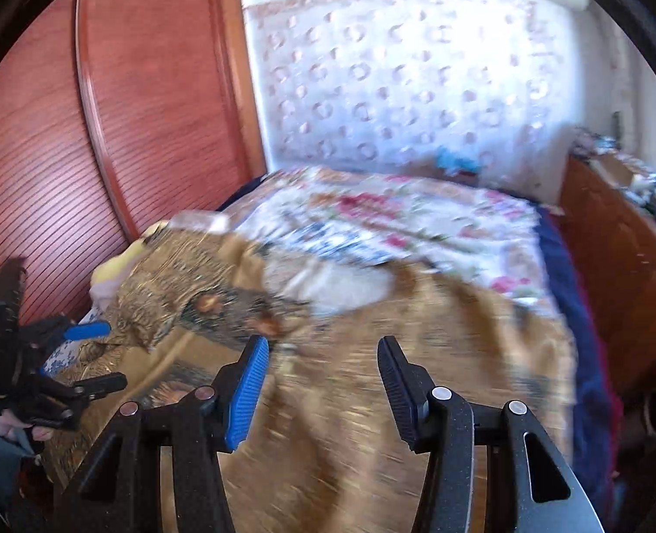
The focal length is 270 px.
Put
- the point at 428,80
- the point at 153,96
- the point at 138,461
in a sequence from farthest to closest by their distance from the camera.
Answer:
the point at 428,80, the point at 153,96, the point at 138,461

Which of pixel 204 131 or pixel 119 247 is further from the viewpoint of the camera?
pixel 204 131

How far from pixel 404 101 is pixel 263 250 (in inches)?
66.46

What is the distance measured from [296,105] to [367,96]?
556 mm

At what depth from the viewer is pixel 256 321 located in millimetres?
306

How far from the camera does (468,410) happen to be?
6.1 centimetres

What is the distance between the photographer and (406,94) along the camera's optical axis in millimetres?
1492

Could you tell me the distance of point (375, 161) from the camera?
74.22 inches

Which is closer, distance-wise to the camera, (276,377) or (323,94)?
(276,377)

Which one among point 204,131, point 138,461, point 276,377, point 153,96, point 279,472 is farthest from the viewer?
point 204,131

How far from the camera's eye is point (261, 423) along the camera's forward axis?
203 mm

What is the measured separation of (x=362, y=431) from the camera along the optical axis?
19.7 cm

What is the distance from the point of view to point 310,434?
194 mm

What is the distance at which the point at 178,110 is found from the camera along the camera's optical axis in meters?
0.847

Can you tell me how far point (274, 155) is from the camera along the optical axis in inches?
83.59

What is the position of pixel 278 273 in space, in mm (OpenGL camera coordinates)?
(-71, -9, -377)

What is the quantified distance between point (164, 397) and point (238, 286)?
0.600ft

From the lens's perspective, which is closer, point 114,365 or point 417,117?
point 114,365

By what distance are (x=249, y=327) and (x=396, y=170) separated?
1857 millimetres

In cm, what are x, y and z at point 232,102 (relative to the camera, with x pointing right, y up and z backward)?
(-48.7, 85.4, -113.8)

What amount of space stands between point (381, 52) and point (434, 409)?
1.986 m

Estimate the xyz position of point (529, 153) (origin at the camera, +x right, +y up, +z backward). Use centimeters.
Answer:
(143.8, 82.0, -138.3)

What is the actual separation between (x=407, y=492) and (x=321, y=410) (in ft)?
0.357
